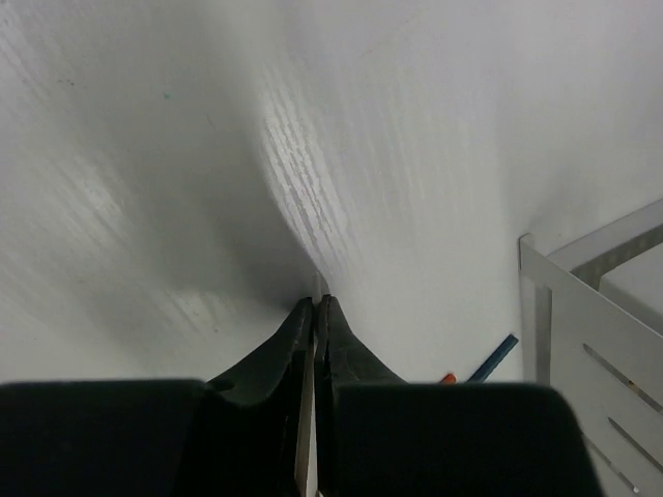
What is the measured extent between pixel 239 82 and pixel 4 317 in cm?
9.9

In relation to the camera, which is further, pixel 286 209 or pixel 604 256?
pixel 604 256

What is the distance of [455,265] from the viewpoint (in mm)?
168

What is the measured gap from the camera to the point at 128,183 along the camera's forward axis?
113mm

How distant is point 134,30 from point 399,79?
7.2cm

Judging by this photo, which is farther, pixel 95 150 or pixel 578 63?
pixel 578 63

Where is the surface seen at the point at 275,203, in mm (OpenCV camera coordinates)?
(-18, -15, 130)

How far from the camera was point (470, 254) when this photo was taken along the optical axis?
168 millimetres

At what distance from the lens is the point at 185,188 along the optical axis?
0.389ft

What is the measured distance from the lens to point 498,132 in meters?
0.142

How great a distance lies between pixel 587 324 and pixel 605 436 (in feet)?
0.202

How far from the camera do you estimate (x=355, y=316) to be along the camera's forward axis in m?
0.165

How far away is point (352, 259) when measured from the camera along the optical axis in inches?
5.92

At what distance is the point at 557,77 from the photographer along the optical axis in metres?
0.138

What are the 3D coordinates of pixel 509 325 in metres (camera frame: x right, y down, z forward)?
(0.086, 0.037, 0.201)

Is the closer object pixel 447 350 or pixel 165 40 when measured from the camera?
pixel 165 40

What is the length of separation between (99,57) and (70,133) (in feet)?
0.067
